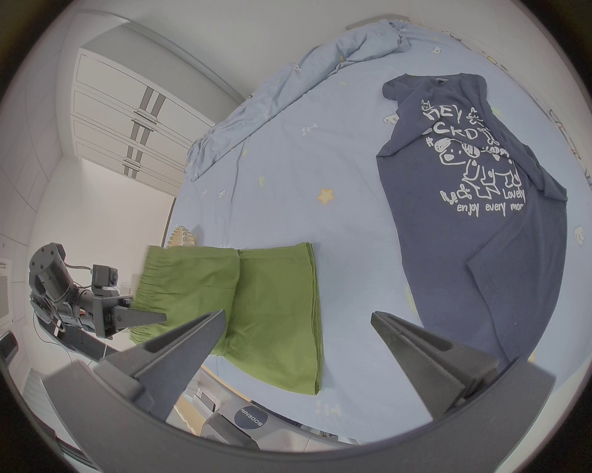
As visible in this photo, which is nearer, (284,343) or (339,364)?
(339,364)

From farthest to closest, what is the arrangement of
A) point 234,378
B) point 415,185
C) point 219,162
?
point 219,162 → point 234,378 → point 415,185

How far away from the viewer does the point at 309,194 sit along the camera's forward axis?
1.081 ft

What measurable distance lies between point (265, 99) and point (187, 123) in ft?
3.17

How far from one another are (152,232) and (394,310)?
3978 millimetres

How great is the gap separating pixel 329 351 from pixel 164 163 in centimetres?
217.0

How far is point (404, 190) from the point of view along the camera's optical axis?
0.713 feet

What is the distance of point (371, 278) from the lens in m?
0.22

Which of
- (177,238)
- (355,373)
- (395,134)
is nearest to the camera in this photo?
(355,373)

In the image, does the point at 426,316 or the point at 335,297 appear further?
the point at 335,297

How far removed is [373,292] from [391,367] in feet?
0.37

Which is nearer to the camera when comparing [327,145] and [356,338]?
[356,338]

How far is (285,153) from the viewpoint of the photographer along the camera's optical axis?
42.1cm

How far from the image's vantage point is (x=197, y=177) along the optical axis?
2.903ft

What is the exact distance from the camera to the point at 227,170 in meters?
0.62

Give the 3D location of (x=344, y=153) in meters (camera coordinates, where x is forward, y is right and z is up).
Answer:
(0.306, 0.105, 0.175)

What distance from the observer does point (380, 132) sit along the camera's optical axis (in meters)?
0.27

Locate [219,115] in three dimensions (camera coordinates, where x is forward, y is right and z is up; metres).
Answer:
(1.086, -0.644, 1.036)

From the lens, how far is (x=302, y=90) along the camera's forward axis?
47.0 centimetres

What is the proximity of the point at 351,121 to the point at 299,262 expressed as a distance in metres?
0.35

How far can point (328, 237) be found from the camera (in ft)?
0.91

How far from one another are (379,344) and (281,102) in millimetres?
768

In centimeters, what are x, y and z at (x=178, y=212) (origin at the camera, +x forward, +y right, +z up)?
(96.1, -81.7, 17.1)
